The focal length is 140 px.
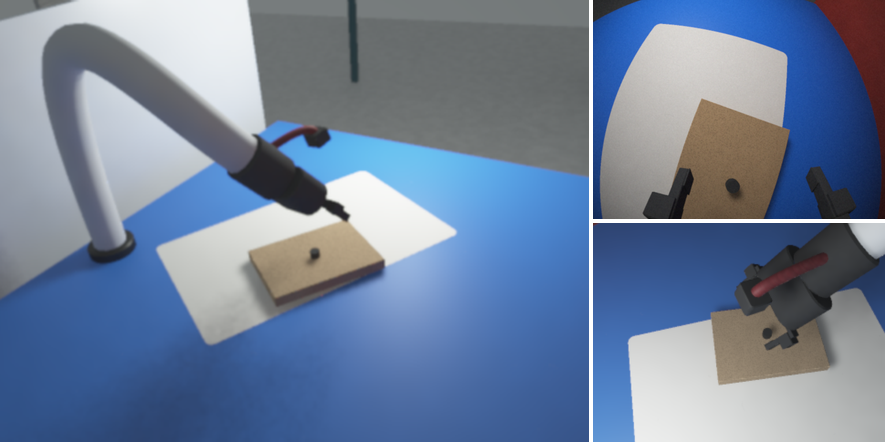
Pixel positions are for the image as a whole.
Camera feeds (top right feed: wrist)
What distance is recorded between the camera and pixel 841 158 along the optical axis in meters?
0.234

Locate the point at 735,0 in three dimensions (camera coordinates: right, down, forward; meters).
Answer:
(-0.012, -0.300, 0.292)

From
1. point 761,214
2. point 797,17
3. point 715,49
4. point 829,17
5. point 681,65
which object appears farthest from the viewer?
point 829,17

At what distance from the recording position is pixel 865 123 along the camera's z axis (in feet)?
0.930

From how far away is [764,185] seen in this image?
0.173m

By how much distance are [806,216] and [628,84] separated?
0.419m

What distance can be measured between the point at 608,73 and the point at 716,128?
256mm

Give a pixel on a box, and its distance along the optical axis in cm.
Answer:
(724, 158), 17.3 cm

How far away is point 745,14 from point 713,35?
0.115m

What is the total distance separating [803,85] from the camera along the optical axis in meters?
0.256

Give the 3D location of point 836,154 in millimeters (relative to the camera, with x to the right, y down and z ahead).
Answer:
(213, 98, 234)

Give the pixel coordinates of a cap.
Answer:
(732, 185)

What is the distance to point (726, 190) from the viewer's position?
0.530ft

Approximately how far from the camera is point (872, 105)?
311 mm

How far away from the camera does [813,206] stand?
0.196m

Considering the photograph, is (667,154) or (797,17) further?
(797,17)

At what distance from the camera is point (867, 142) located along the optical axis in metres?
0.271

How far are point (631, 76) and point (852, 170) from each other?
1.727 ft

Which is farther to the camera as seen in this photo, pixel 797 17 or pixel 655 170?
pixel 797 17
